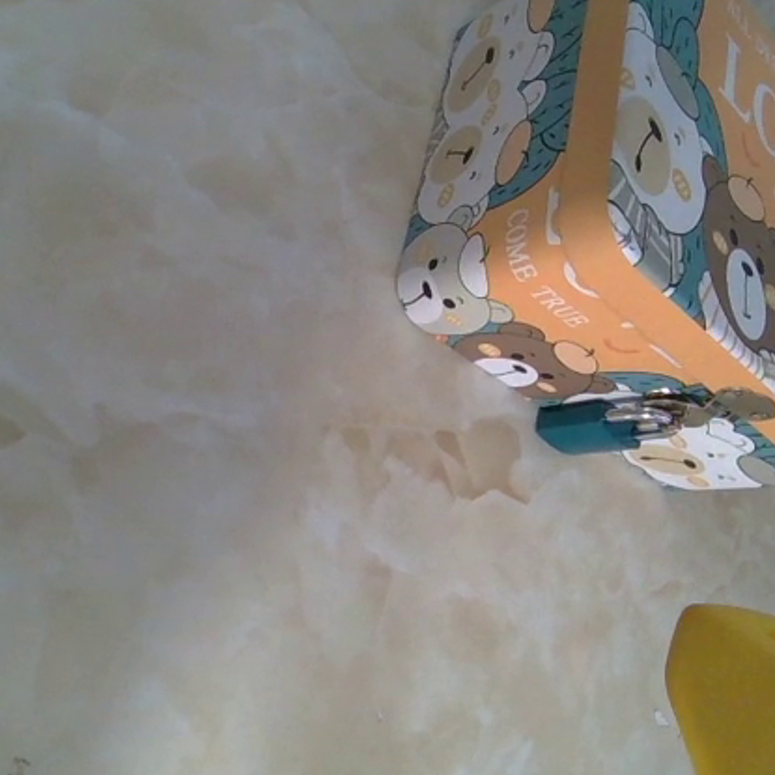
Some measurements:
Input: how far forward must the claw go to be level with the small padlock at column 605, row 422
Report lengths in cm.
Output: 13.4 cm
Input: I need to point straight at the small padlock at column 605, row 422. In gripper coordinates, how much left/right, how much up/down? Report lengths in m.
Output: right: 0.096 m, down: 0.046 m
